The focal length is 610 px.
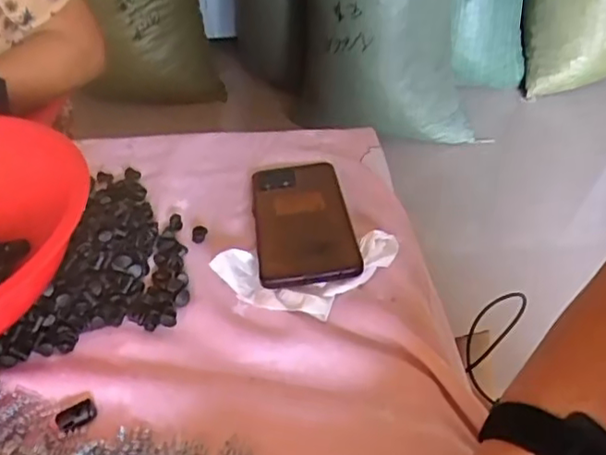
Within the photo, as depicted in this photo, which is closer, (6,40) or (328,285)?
(328,285)

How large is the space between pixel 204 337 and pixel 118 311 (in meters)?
0.07

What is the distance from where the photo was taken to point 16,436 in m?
0.36

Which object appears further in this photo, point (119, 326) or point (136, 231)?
point (136, 231)

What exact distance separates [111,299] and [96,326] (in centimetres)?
2.3

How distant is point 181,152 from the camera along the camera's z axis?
609 mm

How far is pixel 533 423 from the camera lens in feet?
0.92

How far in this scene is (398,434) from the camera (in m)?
0.35

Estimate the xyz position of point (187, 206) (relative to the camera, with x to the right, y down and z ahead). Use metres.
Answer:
(-0.101, -0.018, 0.535)

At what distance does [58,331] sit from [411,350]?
0.789 ft

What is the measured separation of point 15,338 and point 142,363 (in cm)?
9.1

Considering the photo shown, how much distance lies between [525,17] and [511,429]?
5.148 ft

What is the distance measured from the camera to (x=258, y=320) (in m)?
0.42

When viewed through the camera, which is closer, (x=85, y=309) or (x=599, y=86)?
(x=85, y=309)

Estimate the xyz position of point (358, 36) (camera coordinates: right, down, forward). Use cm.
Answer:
(12.2, -41.6, 133.5)

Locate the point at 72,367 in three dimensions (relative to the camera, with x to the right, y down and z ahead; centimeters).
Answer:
(-15.3, 9.3, 40.6)

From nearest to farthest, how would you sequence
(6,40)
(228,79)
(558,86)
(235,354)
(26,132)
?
(235,354) → (26,132) → (6,40) → (558,86) → (228,79)

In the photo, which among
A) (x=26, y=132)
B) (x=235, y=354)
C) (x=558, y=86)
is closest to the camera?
(x=235, y=354)

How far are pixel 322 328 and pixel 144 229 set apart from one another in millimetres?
174

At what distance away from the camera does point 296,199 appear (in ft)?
1.66

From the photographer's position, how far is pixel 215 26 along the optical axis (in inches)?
84.17

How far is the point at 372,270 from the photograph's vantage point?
445 millimetres

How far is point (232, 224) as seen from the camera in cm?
51.4
